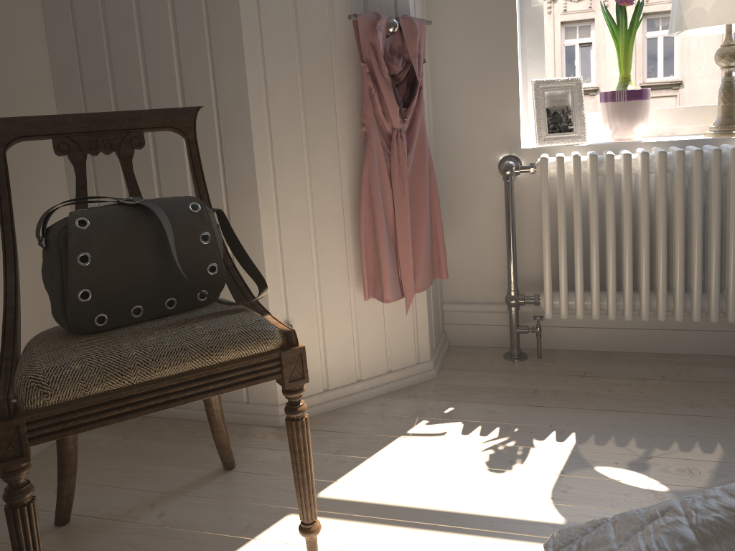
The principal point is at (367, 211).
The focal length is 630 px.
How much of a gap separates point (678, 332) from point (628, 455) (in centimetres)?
70

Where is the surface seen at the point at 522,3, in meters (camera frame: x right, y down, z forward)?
(0.56, -0.75, 2.28)

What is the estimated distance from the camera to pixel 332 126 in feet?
5.82

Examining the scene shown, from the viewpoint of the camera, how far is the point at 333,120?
177cm

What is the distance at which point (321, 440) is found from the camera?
1.67m

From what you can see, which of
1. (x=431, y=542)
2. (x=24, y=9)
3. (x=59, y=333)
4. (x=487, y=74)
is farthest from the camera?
(x=487, y=74)

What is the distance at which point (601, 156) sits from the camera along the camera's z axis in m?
1.95

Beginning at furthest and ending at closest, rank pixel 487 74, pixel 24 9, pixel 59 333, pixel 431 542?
pixel 487 74 → pixel 24 9 → pixel 431 542 → pixel 59 333

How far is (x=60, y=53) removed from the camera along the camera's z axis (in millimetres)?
1785

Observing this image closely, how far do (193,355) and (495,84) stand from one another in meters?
1.40

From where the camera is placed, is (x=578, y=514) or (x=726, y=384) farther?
(x=726, y=384)

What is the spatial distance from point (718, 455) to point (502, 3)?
1.42m

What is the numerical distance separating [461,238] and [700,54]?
102 centimetres

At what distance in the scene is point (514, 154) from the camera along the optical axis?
2.12m

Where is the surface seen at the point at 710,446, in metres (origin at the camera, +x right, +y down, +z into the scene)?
(0.82, 0.56, 1.52)

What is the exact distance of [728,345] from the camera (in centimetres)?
202

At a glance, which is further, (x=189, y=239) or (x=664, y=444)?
(x=664, y=444)

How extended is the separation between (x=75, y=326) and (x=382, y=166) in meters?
0.93

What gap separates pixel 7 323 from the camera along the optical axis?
119 centimetres

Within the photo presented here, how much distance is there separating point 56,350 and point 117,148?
53cm

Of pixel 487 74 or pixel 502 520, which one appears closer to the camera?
pixel 502 520

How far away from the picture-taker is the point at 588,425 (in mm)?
1652

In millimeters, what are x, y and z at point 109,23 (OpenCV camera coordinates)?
(-703, -514, 1727)
